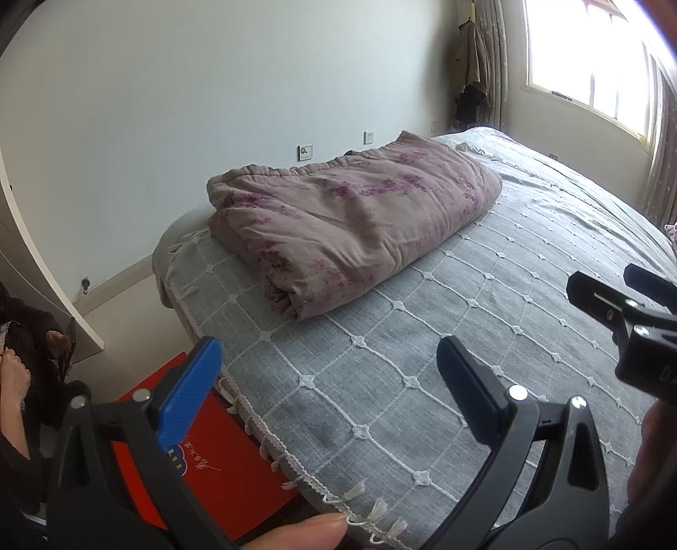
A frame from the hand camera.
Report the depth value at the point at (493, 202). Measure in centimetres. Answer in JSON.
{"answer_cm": 48}
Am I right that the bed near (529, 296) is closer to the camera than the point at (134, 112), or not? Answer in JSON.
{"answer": true}
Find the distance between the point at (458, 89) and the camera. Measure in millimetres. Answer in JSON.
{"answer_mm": 1596}
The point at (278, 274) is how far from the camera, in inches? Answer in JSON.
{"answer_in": 10}
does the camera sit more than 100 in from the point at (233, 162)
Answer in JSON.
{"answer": false}
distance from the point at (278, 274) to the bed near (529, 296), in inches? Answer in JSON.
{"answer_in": 14}
